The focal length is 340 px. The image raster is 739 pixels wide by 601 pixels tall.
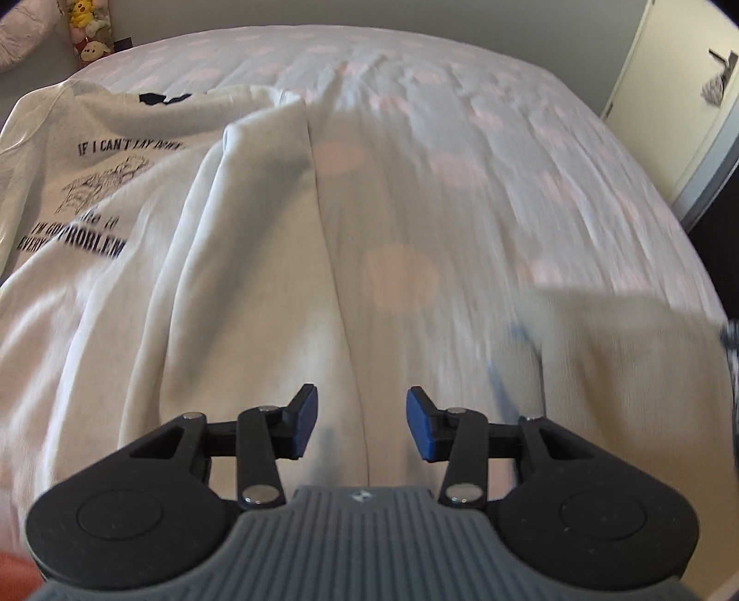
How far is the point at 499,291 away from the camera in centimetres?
26.8

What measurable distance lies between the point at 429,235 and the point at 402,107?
259 millimetres

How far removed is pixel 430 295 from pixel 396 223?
0.078m

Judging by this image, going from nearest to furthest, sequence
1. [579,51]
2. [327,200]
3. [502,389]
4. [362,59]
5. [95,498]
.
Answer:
1. [95,498]
2. [502,389]
3. [327,200]
4. [362,59]
5. [579,51]

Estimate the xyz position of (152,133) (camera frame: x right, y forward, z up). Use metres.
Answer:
(-0.285, 0.360, 0.239)

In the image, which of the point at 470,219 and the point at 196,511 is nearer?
the point at 196,511

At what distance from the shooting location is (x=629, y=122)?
133.6 centimetres

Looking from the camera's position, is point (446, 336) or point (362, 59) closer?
point (446, 336)

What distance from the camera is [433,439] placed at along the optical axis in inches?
3.50

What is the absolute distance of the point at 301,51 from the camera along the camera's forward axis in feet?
1.894

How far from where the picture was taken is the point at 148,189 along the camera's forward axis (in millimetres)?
298

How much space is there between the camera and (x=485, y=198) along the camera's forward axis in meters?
0.336

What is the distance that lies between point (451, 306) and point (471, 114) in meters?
0.367

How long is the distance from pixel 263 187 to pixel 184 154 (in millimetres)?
156

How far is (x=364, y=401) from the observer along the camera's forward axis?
213 millimetres

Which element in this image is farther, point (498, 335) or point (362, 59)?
point (362, 59)

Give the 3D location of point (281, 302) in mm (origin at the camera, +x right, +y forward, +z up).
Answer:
(-57, 240, 5)

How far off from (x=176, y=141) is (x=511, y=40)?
1.757 metres

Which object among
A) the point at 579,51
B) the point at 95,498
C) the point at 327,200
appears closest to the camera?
the point at 95,498

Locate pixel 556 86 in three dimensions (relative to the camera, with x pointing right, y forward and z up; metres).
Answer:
(0.531, 0.683, 0.608)

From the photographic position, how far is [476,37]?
124.1cm

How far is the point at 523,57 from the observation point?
4.282ft

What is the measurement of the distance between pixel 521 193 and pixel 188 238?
351 mm
